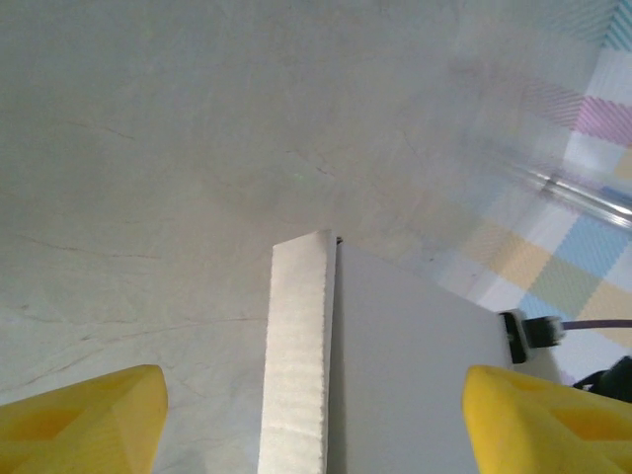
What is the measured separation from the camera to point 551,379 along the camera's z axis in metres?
0.30

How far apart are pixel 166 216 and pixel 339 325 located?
6.5 cm

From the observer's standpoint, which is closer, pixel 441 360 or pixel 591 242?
pixel 441 360

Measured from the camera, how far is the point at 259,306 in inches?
7.54

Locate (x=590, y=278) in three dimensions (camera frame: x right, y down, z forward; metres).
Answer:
(0.502, 0.073, 0.688)

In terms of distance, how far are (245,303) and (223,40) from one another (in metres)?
0.11

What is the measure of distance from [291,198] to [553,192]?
743mm

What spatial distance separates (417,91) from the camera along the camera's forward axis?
19.6 centimetres

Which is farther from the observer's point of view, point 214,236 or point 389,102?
point 389,102

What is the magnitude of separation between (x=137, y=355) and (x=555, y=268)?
2.530 feet

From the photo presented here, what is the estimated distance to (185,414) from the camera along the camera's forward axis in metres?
0.19

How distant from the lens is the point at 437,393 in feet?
0.54

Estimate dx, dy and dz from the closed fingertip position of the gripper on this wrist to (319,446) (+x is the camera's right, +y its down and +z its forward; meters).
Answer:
(0.002, 0.022, 0.013)

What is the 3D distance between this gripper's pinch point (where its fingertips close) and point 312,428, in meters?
0.03

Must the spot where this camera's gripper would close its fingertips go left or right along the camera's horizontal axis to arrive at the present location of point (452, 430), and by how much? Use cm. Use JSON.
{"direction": "right", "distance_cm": 6.1}

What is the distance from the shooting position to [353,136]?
175 millimetres

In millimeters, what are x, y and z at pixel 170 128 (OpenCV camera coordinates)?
(-39, -31, 108)

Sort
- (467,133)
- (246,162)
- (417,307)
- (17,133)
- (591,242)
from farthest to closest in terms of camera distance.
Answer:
(591,242), (467,133), (417,307), (246,162), (17,133)

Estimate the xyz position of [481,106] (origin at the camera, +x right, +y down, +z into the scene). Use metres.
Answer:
(0.121, -0.093, 0.272)

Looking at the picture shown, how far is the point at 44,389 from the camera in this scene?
12.2cm

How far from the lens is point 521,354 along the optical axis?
0.29 meters

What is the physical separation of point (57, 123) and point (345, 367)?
101mm

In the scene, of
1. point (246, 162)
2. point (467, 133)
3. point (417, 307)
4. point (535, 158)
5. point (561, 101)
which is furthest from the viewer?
point (535, 158)

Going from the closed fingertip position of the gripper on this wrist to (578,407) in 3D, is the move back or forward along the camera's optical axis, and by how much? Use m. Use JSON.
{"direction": "back", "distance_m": 0.022}

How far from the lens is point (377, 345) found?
0.14 metres

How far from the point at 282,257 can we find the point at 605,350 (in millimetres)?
740

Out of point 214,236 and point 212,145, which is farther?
point 214,236
